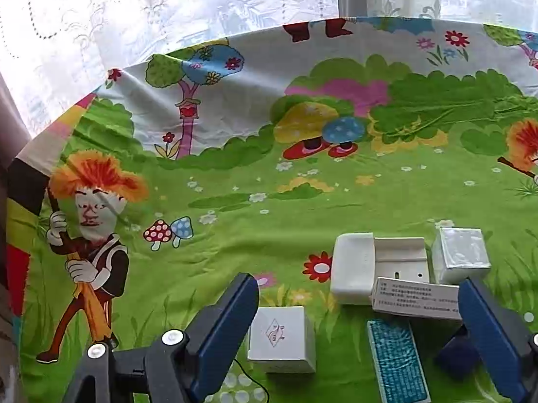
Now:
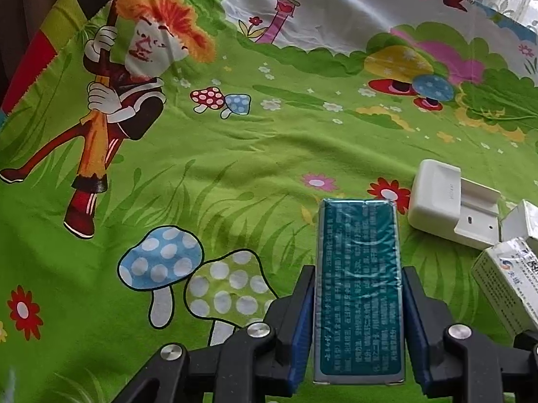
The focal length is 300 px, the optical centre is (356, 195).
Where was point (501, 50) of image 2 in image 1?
[399, 56]
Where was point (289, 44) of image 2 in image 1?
[205, 147]
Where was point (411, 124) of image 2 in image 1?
[329, 182]
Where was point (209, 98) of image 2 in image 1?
[159, 233]
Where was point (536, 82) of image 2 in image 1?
[445, 72]
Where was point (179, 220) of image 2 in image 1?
hidden
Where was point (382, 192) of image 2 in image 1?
[315, 268]
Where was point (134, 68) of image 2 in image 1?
[91, 235]
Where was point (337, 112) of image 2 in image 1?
[262, 201]
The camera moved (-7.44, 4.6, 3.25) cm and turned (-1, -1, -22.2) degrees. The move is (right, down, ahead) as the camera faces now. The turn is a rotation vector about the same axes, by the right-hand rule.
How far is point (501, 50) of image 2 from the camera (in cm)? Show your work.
In image 1: (399, 56)
Lens distortion: too large to triangulate
Depth ~ 38.7 cm
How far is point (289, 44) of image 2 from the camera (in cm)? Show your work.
In image 1: (205, 147)
Lens distortion: too large to triangulate
Depth ~ 33.3 cm
